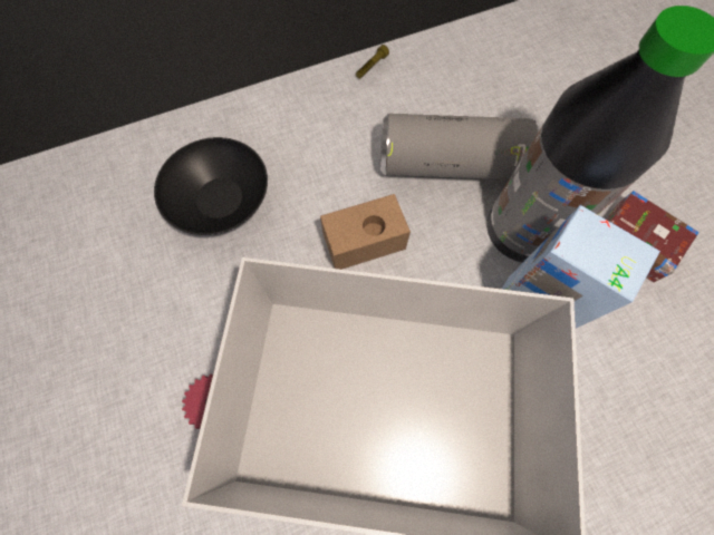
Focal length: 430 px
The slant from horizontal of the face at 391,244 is 90°.
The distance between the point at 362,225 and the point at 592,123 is 17.4cm.
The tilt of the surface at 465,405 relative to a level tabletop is 0°.
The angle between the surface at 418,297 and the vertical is 0°.
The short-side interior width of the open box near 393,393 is 13.4cm.
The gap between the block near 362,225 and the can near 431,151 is 2.9cm.
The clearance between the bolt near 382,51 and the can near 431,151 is 7.7cm.
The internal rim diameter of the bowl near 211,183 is 9.4cm.
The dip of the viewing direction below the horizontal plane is 69°.
